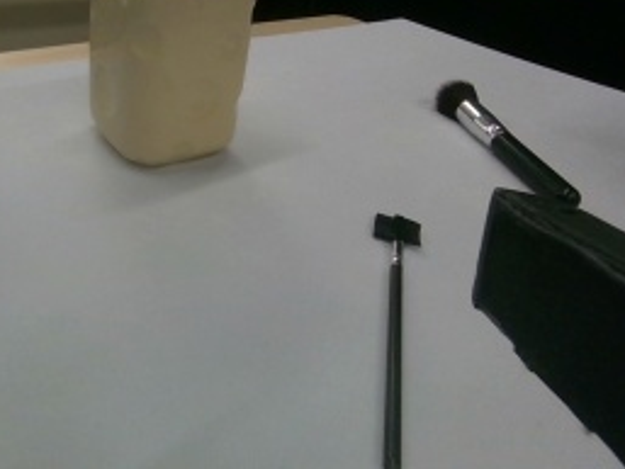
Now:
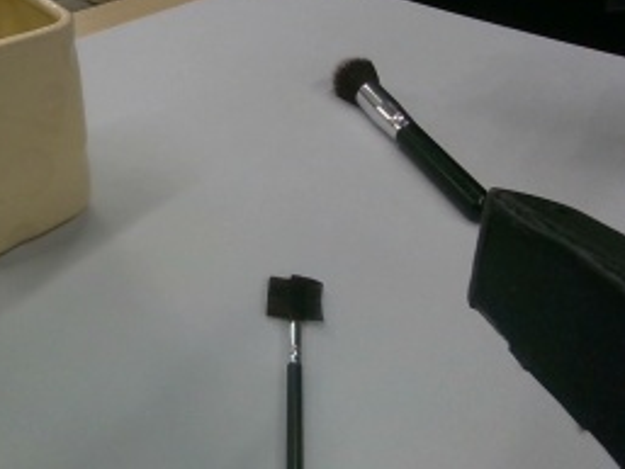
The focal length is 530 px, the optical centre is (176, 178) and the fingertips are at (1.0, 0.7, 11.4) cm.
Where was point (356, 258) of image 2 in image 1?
[450, 215]
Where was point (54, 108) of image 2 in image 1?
[233, 49]
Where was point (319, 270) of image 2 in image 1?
[418, 216]
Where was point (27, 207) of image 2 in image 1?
[192, 129]
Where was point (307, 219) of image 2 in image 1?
[409, 185]
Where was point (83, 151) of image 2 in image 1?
[237, 100]
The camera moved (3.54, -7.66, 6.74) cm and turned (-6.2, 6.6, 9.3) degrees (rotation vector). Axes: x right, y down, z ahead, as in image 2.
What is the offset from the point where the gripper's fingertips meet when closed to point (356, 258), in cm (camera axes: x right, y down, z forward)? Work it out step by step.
Same point in image 1: (450, 215)
Lens distortion: small
Without the rotation = (450, 215) rotated by (6.2, -6.6, -9.3) degrees = (375, 120)
Shift in y = 120 - 258 = -138 px
Pixels from centre = 120 - 178 = -58 px
Depth = (focal length × move down - pixels from centre × move ahead) / shift = (530 × (-7.66) - (-58) × 6.74) / (-138) = (-4059.8 - (-390.92)) / (-138) = -3668.88 / (-138) = 26.6 cm
Right of the camera = (x - centre x) × depth / focal length = (356 - 176) × 26.6 / 530 = 9.0 cm
Down from the camera = (y - centre y) × depth / focal length = (258 - 178) × 26.6 / 530 = 4.0 cm
Offset = (right, down, depth) - fingertips = (9.0, 4.0, 26.6) - (1.0, 0.7, 11.4) = (8.0, 3.3, 15.2) cm
Would closing now pinch that exact spot? no
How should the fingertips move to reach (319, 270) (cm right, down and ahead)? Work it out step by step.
Same point in image 1: (418, 216)
Lens distortion: small
Without the rotation = (418, 216) rotated by (6.2, -6.6, -9.3) degrees = (346, 125)
Shift in y = 125 - 270 = -145 px
Pixels from centre = 125 - 178 = -53 px
Depth = (focal length × move down - pixels from centre × move ahead) / shift = (530 × (-7.66) - (-53) × 6.74) / (-145) = (-4059.8 - (-357.22)) / (-145) = -3702.58 / (-145) = 25.5 cm
Right of the camera = (x - centre x) × depth / focal length = (319 - 176) × 25.5 / 530 = 6.9 cm
Down from the camera = (y - centre y) × depth / focal length = (270 - 178) × 25.5 / 530 = 4.4 cm
Offset = (right, down, depth) - fingertips = (6.9, 4.4, 25.5) - (1.0, 0.7, 11.4) = (5.9, 3.7, 14.1) cm
Would closing now pinch that exact spot? no
